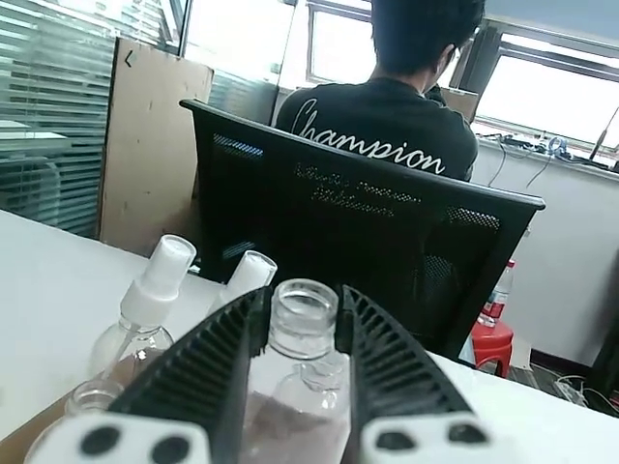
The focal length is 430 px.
Need depth of the spot at [168, 246] from the camera. (in m) Round it.
0.2

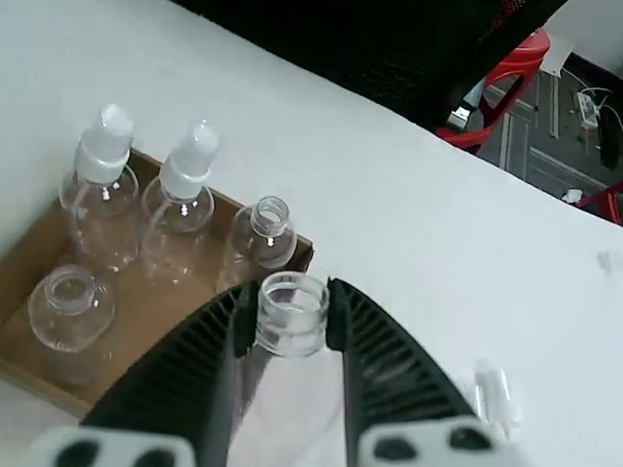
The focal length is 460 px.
Need depth of the spot at [567, 83] from the camera. (in m) Round it.
2.0

